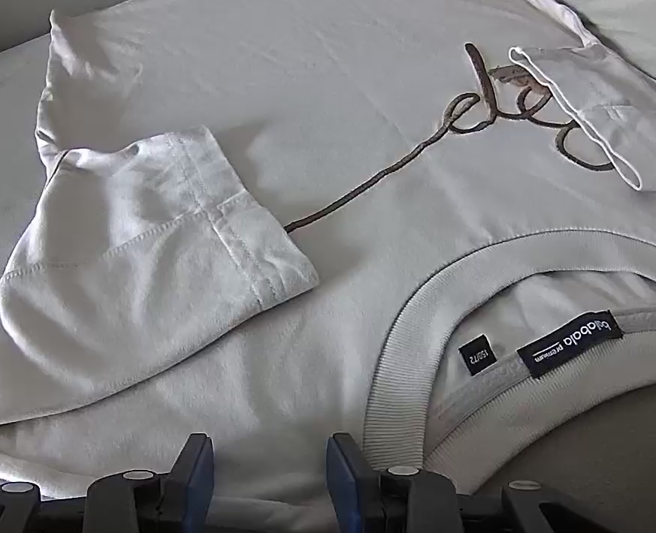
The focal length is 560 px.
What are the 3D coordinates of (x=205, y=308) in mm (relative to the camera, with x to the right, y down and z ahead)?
(-44, 15, 200)

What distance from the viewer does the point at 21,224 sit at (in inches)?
10.41

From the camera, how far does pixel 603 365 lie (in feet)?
0.519

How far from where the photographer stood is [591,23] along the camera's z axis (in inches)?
14.51

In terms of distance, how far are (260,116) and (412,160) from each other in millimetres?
97

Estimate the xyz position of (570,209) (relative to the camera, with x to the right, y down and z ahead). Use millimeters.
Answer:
(99, -25, 213)

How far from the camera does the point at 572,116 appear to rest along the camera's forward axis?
266mm

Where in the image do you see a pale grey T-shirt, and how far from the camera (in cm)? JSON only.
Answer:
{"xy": [352, 150], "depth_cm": 26.7}

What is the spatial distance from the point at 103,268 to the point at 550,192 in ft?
0.627

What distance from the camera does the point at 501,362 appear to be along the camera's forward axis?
0.165 m

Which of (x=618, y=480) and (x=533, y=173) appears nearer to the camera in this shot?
(x=618, y=480)

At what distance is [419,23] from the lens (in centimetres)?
37.7

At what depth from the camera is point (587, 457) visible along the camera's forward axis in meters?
0.144

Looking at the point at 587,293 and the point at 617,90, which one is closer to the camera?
the point at 587,293

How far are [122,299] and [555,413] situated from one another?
0.162 meters

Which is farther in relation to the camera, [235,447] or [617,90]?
[617,90]

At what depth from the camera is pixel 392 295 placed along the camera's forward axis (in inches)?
7.57

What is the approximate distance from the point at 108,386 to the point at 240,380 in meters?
0.047
